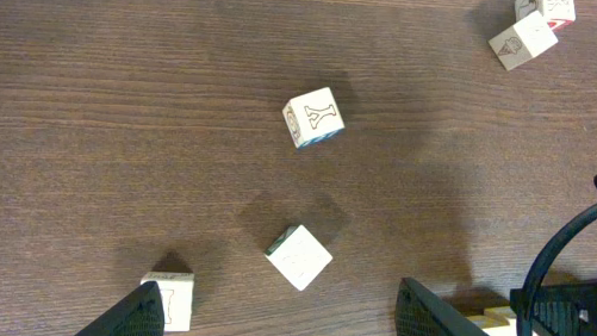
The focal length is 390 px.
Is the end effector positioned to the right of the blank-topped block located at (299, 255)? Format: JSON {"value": false}
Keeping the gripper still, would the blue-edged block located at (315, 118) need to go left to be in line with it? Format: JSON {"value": true}
